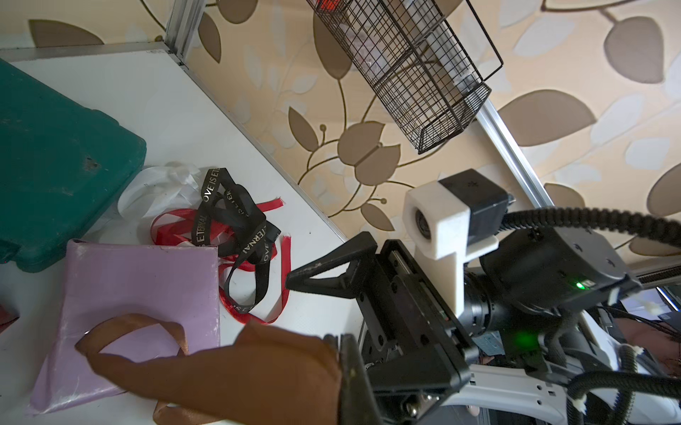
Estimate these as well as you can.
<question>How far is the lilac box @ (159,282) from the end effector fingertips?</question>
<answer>26.5 cm</answer>
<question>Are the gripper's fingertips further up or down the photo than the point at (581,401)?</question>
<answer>up</answer>
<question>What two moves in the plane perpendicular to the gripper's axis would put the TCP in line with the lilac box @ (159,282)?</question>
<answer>left 20.1 cm, down 9.8 cm</answer>
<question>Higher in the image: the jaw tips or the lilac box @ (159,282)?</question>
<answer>the lilac box @ (159,282)</answer>
